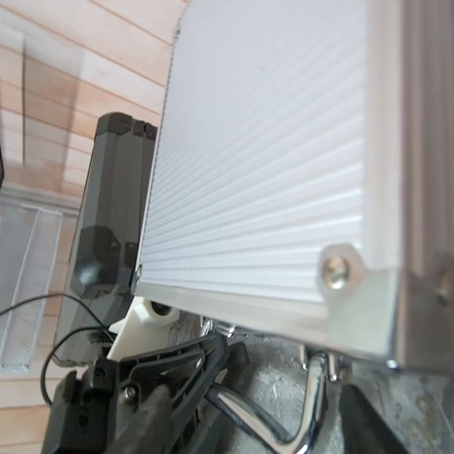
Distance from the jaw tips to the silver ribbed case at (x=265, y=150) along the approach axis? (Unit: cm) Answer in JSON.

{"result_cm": 2.9}

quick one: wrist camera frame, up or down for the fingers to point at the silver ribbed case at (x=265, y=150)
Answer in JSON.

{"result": "up"}

